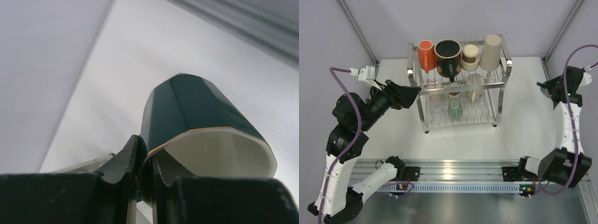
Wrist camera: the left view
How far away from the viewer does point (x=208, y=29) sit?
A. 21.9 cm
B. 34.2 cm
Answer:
B. 34.2 cm
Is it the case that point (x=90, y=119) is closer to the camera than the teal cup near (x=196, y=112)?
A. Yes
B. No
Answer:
B. No
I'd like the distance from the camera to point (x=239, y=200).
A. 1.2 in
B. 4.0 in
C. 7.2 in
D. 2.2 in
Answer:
A. 1.2 in
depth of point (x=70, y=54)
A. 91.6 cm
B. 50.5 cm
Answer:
B. 50.5 cm
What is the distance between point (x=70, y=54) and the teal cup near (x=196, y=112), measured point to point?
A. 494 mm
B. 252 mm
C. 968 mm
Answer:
A. 494 mm
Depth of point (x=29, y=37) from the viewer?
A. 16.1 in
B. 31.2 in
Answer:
A. 16.1 in
